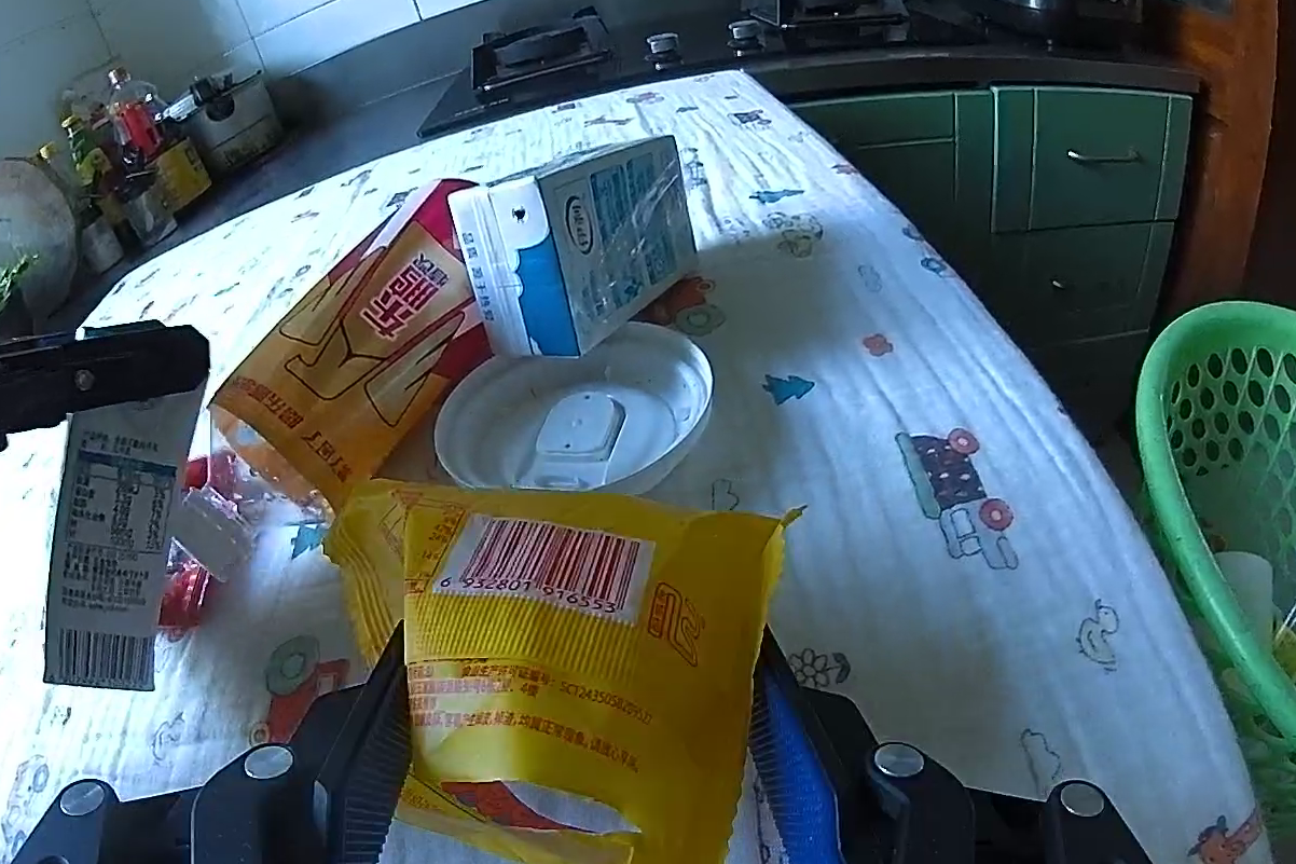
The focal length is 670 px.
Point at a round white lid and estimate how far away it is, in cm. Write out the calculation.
Location: (611, 417)
Endpoints: (447, 400), (708, 411)
Apparent span = √((708 − 447)² + (411 − 400)²) = 261 px
Physical span ≈ 9.3 cm
Distance = focal length × physical span / apparent span = 670 × 9.3 / 261 = 23.9 cm
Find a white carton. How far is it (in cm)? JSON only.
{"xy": [576, 242], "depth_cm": 21.6}
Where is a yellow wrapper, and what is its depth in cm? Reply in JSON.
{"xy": [581, 636], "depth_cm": 9.4}
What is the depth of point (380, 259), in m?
0.227
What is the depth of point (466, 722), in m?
0.089
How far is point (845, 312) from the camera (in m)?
0.248
